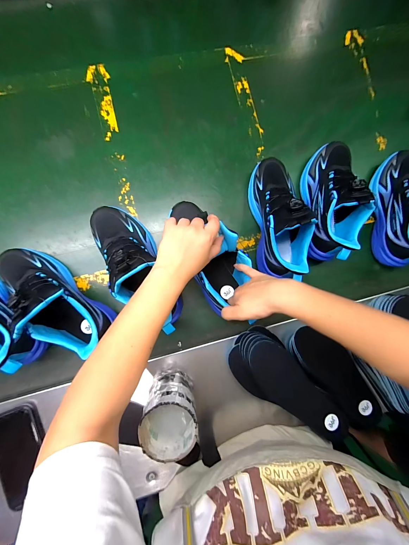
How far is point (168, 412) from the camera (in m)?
0.343
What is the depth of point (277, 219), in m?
0.390
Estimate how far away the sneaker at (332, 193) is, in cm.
45.5
